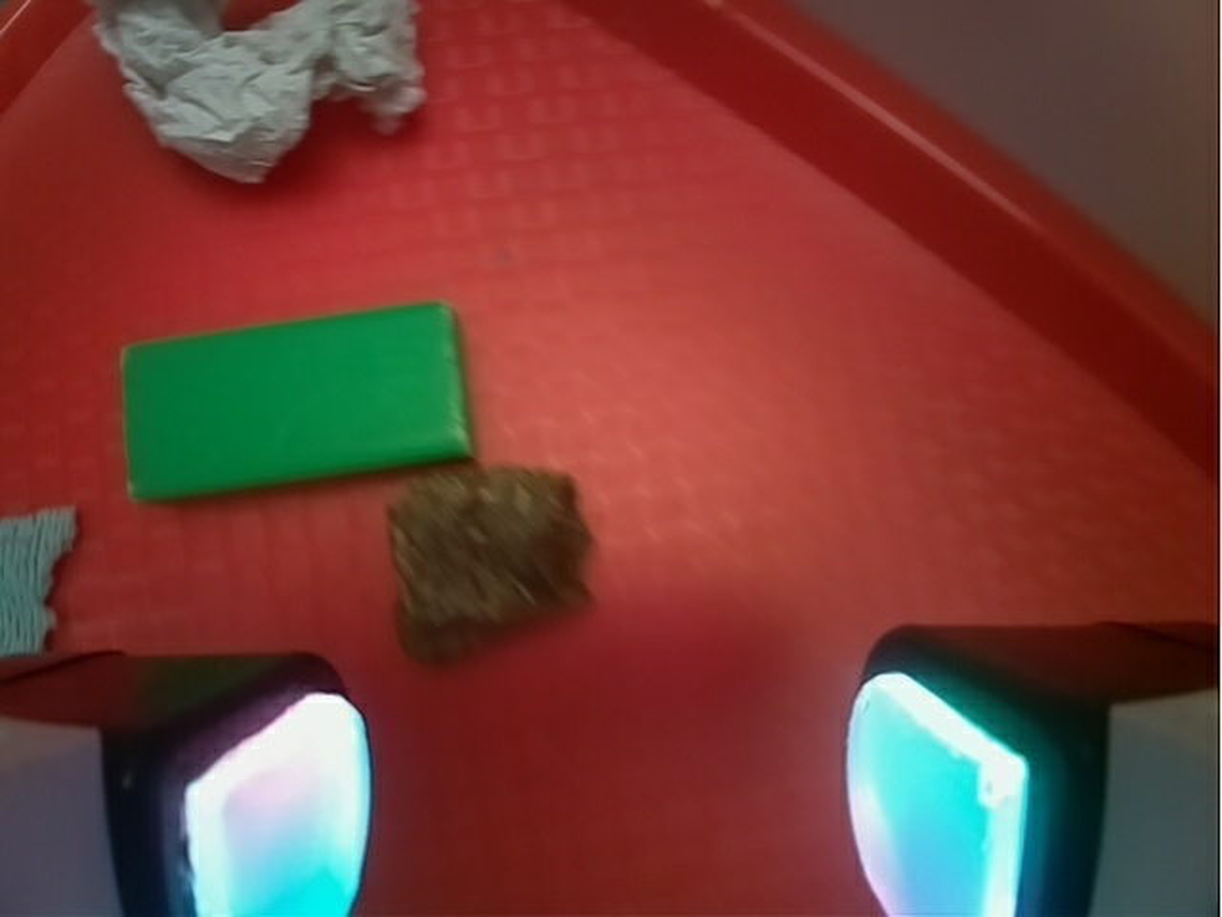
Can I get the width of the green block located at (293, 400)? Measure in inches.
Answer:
1 in
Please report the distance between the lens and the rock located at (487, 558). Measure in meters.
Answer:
0.10 m
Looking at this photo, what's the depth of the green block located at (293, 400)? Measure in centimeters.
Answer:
11 cm
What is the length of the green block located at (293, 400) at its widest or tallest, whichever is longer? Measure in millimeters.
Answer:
63 mm
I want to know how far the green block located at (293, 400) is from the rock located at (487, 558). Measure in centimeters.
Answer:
5 cm
